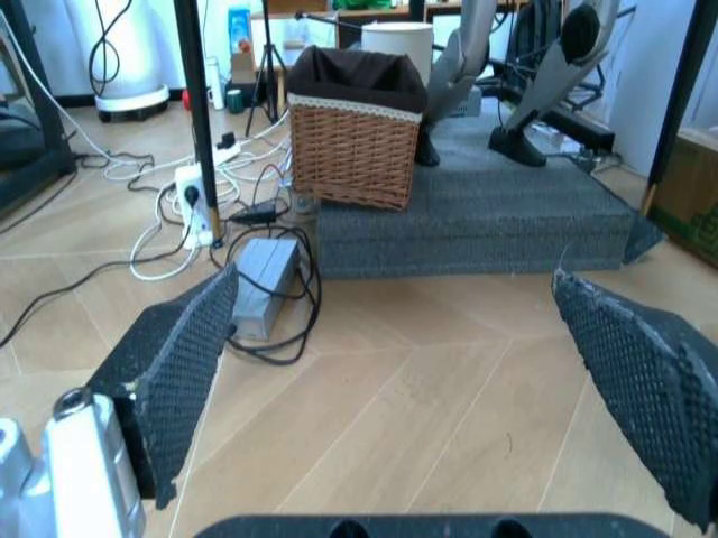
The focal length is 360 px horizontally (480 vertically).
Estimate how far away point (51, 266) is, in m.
1.001
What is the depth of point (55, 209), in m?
1.277
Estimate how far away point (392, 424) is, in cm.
61.5
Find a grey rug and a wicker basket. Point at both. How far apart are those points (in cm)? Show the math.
Grey rug: pixel (485, 213), depth ≈ 88.6 cm
Wicker basket: pixel (352, 148), depth ≈ 84.4 cm
Difference across the image ≈ 34.2 cm
Depth difference = 88.6 - 84.4 = 4.2 cm
Straight-line distance = sqrt(difference across the image^2 + depth difference^2) = sqrt(34.2^2 + 4.2^2) = 34.5 cm
